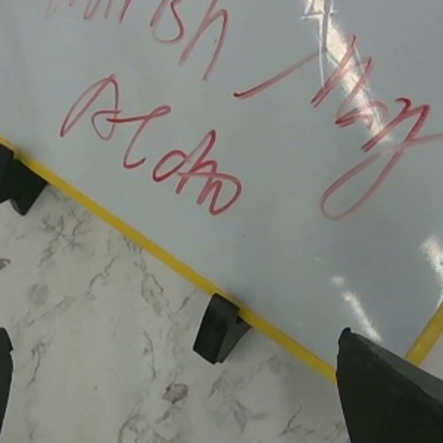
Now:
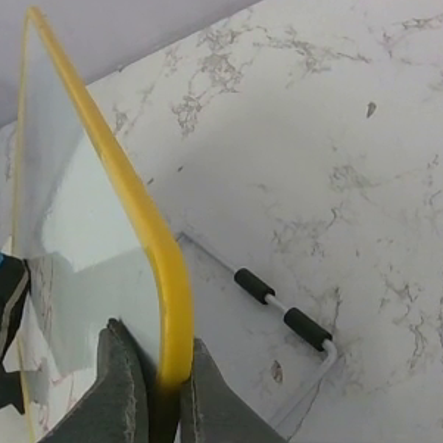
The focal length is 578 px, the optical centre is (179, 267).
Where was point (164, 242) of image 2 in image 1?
moved
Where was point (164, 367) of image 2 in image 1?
moved
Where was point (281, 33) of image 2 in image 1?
out of view
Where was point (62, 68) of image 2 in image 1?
out of view
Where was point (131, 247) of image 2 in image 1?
moved
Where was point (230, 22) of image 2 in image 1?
out of view
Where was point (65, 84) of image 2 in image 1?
out of view
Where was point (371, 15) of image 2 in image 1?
out of view
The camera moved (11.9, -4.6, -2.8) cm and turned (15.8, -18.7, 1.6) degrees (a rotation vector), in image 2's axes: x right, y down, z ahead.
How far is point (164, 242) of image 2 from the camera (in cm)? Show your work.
In image 1: it moved, so can't triangulate
Depth ≈ 11.8 cm
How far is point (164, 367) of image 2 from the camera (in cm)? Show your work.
In image 1: it moved, so can't triangulate
Depth ≈ 11.1 cm
